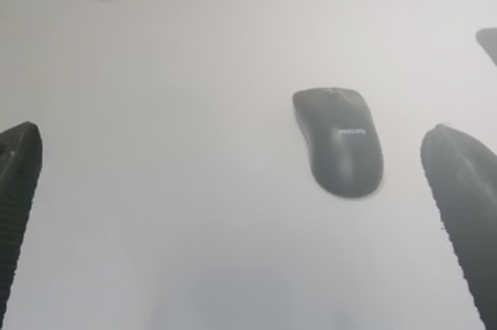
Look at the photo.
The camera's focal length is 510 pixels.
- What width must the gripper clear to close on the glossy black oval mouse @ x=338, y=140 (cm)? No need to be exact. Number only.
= 5
